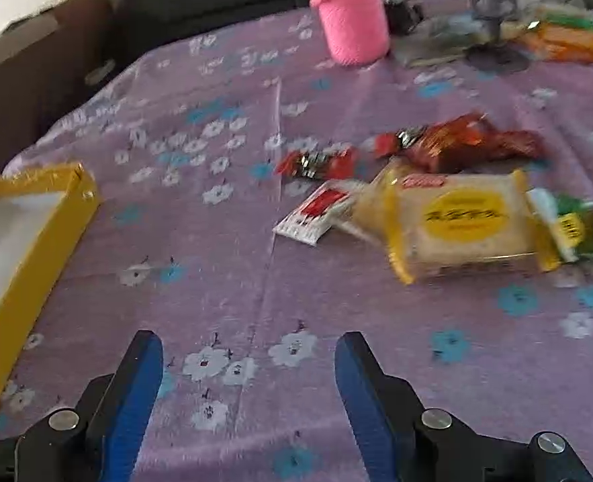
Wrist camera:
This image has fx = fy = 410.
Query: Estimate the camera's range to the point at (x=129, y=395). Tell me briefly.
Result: It's about 3.4 inches away.
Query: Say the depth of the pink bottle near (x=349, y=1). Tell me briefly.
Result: Depth: 16.2 inches.
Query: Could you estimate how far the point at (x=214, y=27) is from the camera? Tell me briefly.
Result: Around 57.8 inches.
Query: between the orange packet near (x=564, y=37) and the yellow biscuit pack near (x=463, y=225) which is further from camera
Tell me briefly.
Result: The orange packet.
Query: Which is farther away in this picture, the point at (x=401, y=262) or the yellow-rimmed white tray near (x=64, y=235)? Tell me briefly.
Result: It's the yellow-rimmed white tray near (x=64, y=235).
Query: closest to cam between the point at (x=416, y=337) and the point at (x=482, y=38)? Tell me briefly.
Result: The point at (x=416, y=337) sits closer.
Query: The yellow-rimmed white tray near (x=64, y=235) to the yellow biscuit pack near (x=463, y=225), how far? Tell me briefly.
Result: The distance is about 12.2 inches.
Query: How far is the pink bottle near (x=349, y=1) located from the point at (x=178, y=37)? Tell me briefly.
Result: They're about 53.4 inches apart.
